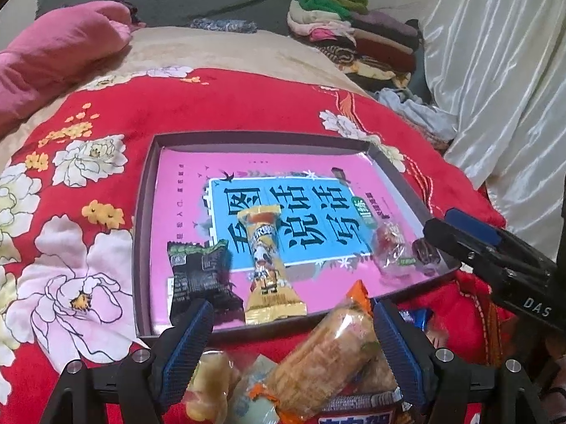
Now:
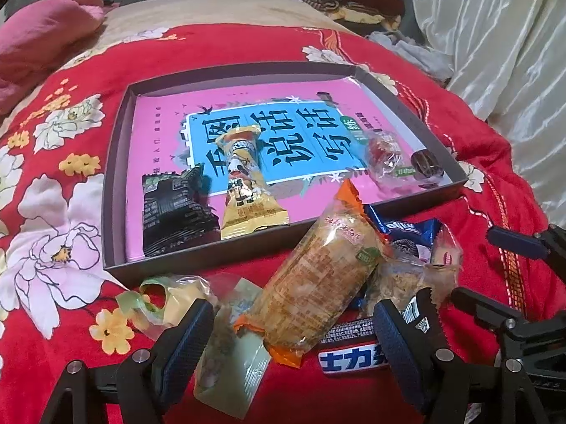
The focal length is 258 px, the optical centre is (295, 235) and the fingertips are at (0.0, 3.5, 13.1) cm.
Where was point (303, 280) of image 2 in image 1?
[315, 364]
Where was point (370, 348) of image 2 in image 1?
[363, 418]
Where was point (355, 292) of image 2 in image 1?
[355, 373]
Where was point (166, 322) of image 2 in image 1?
[195, 389]
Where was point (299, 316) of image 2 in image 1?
[309, 390]
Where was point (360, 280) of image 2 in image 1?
[361, 365]
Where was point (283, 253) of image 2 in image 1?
[297, 337]
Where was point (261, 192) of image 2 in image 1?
[284, 284]
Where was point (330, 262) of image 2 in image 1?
[339, 351]
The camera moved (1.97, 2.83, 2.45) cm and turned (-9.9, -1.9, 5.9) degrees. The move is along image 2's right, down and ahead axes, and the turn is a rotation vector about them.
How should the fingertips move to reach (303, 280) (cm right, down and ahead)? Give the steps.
Match in image 1: (315, 364)
Lens distortion: too large to triangulate
Depth ~ 12.7 cm
Right of the camera = (x - centre x) * depth / focal length = (303 - 295) * 12.7 / 258 = 0.4 cm
Down from the camera = (y - centre y) * depth / focal length = (280 - 235) * 12.7 / 258 = 2.2 cm
Offset = (right, down, depth) - fingertips = (0.4, 2.2, 12.7) - (0.0, 3.5, 13.1) = (0.4, -1.3, -0.4) cm
Would the fingertips close on that exact spot? maybe
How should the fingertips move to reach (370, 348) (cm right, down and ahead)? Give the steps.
Match in image 1: (363, 418)
Lens distortion: too large to triangulate
Depth ~ 12.2 cm
Right of the camera ~ 3.9 cm
Down from the camera ~ 6.0 cm
Offset = (right, down, depth) - fingertips = (3.9, 6.0, 12.2) - (0.0, 3.5, 13.1) = (3.9, 2.5, -0.9) cm
Would the fingertips close on that exact spot? no
